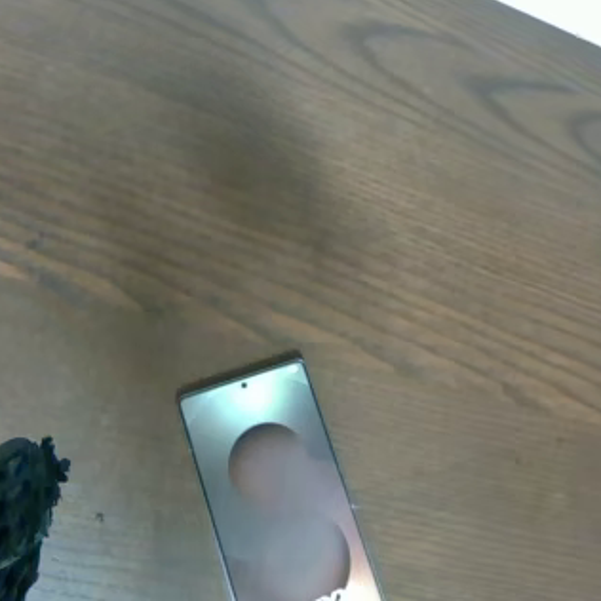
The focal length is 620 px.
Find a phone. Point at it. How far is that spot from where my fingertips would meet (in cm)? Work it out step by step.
Where the fingertips would meet: pixel (331, 477), depth: about 9.5 cm
Phone: pixel (291, 550), depth: about 33.6 cm
Forward = object depth - fingertip depth = 33.6 - 9.5 = 24.1 cm
Right of the fingertips: about -2.4 cm
Down from the fingertips: about 12.6 cm
Total distance = sqrt(forward^2 + right^2 + down^2) = sqrt(24.1^2 + (-2.4)^2 + 12.6^2) = 27.3 cm
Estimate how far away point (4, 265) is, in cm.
33.7
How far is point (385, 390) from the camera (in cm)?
38.9
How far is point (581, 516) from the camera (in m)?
0.407
